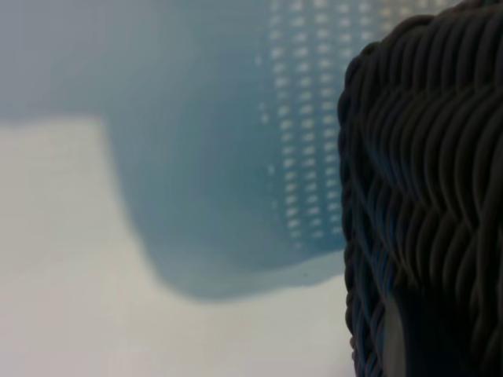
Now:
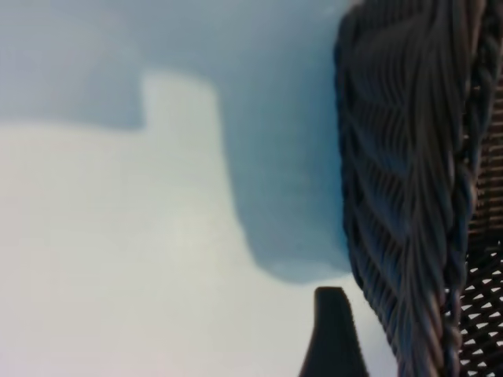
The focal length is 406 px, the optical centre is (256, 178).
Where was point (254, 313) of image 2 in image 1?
[251, 333]
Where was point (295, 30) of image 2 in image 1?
[311, 64]
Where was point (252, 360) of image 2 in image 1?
out of view
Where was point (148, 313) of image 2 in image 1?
[149, 330]
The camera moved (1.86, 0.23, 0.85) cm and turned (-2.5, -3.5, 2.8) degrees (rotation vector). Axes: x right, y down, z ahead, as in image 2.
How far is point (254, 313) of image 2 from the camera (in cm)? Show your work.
In image 1: (251, 333)
Lens distortion: small
Without the rotation = (251, 333) rotated by (2.5, 3.5, -2.8) degrees = (283, 313)
Shift in x = 283 − 254 = 29 px
Pixels from centre = 283 − 256 = 27 px
Depth = (focal length × move right − pixels from centre × move ahead) ÷ shift = (406 × 1.86 − 27 × 0.85) ÷ 29 = (755.16 − 22.95) ÷ 29 = 732.21 ÷ 29 = 25.2 cm
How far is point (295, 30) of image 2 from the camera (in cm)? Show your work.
In image 1: (311, 64)
Lens distortion: small
Without the rotation = (311, 64) rotated by (2.5, 3.5, -2.8) degrees = (331, 40)
Shift in x = 331 − 295 = 36 px
Pixels from centre = 331 − 256 = 75 px
Depth = (focal length × move right − pixels from centre × move ahead) ÷ shift = (406 × 1.86 − 75 × 0.85) ÷ 36 = (755.16 − 63.75) ÷ 36 = 691.41 ÷ 36 = 19.2 cm
